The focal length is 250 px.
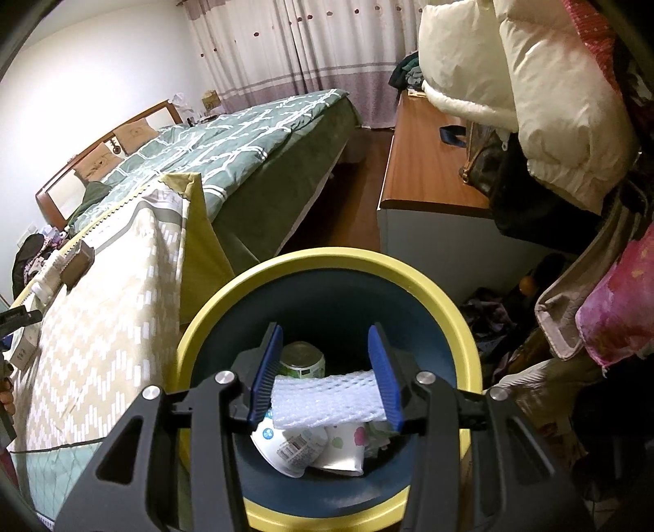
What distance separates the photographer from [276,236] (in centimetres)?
94.4

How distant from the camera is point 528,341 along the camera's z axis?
36.0cm

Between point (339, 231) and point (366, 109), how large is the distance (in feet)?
5.964

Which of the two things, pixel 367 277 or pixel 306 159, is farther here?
pixel 306 159

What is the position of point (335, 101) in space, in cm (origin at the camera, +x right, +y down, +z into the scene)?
(7.7, -116.7, 147.4)

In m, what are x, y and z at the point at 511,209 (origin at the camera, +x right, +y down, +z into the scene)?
(0.239, -0.075, 0.250)

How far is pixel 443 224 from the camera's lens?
0.479 metres

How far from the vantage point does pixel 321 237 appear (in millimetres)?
1386

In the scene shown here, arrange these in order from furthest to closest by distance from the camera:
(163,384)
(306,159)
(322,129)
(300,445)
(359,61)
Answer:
1. (359,61)
2. (322,129)
3. (306,159)
4. (300,445)
5. (163,384)

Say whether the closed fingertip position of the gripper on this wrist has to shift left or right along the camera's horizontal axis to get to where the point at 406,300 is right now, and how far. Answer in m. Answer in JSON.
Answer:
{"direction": "right", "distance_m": 0.069}

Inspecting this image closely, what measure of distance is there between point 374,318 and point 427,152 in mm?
605

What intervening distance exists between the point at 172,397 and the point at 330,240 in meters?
1.312

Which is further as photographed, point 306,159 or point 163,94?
point 163,94

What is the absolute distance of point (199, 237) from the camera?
0.427 m

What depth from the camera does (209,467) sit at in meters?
0.039

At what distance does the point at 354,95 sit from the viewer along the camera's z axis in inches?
88.46

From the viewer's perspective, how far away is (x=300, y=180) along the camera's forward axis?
42.85 inches

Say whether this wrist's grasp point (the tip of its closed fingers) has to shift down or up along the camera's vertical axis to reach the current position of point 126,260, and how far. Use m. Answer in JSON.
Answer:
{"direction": "up", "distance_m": 0.046}

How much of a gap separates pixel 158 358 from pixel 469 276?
0.629m

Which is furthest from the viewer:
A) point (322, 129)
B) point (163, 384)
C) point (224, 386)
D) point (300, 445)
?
point (322, 129)

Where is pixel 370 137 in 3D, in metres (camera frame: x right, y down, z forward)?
(0.485, -1.379, 2.357)

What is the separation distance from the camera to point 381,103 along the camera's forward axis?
221.8 cm

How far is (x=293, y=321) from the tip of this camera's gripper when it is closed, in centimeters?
14.2

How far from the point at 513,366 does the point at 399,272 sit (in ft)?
1.488

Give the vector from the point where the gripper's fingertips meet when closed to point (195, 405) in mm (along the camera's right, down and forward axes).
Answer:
(-39, 4, -70)

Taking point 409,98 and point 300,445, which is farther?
point 409,98

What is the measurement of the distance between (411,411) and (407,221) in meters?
0.490
